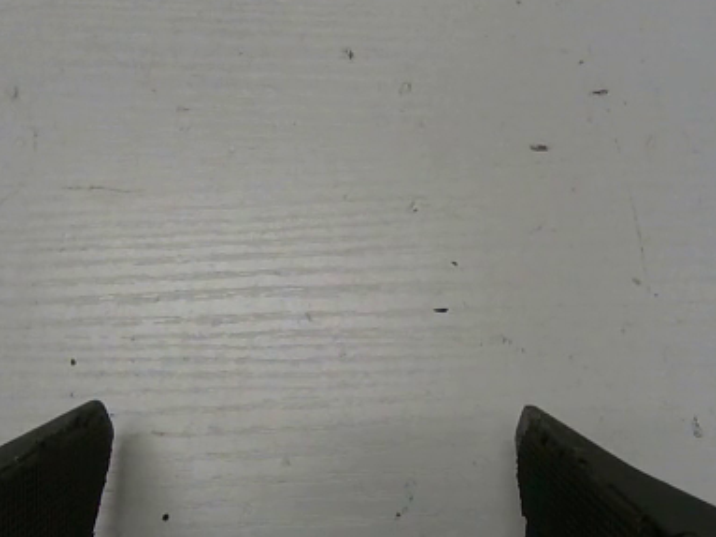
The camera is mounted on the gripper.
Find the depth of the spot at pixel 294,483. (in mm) 153 mm
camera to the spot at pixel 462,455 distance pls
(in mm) 156 mm
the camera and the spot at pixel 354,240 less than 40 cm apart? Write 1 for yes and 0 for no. 1
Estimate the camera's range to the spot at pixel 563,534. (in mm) 115 mm
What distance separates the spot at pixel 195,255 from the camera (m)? 0.168 m
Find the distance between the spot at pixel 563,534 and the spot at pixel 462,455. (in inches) 1.7 in
